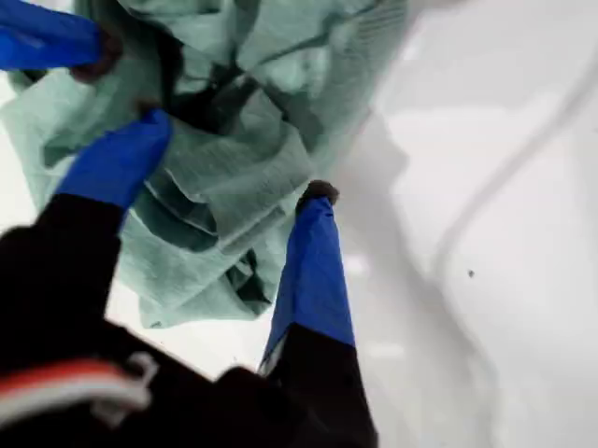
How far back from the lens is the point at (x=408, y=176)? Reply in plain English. Close to 0.204 m.
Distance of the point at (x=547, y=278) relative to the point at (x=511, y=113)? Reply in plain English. About 0.072 m apart.
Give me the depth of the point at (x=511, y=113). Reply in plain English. Maybe 0.182 m.
